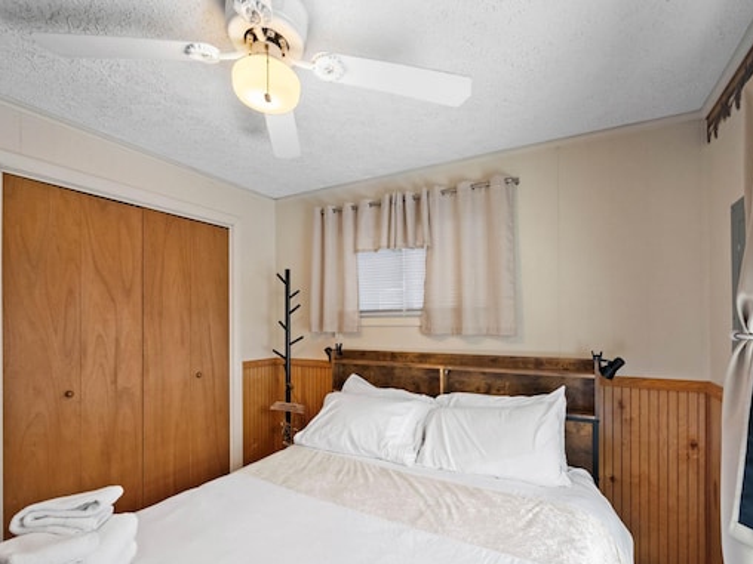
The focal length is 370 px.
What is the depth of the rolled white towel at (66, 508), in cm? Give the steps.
Endpoints: (8, 524), (119, 499)
Real span ≈ 35.6 cm
Apparent span = √((119 - 8)² + (524 - 499)²) = 114 px
Distance from the camera = focal length × real span / apparent span = 370 × 35.6 / 114 = 115.5 cm
